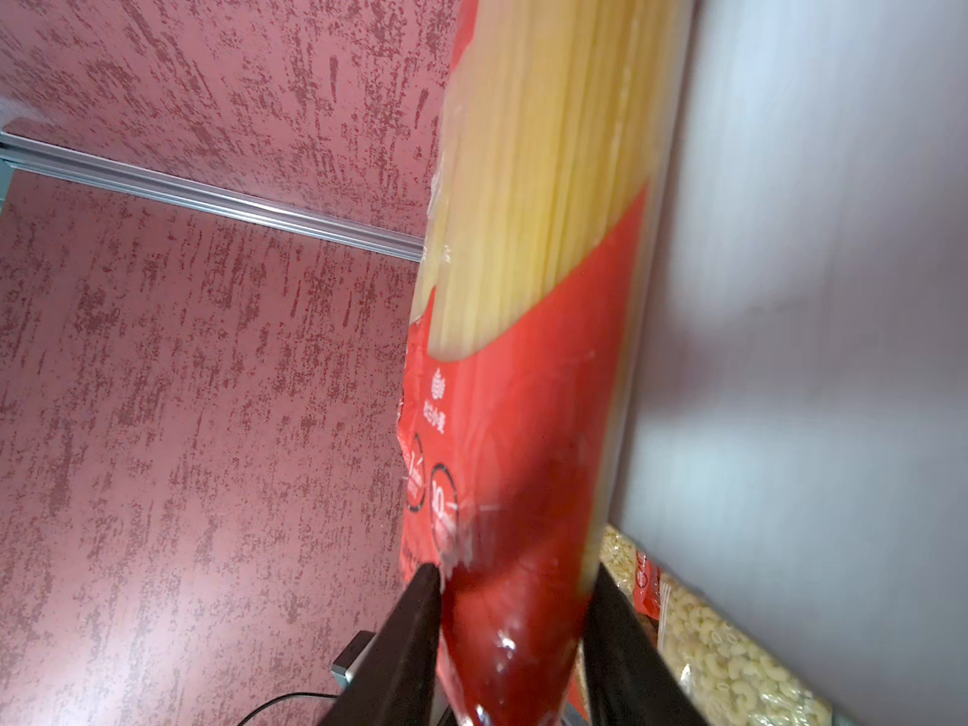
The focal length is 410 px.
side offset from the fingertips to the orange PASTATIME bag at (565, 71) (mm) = right by 11
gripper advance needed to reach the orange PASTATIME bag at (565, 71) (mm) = 14
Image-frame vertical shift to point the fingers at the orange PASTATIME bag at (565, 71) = up
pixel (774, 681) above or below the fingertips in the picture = below
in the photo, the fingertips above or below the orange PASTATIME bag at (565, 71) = below
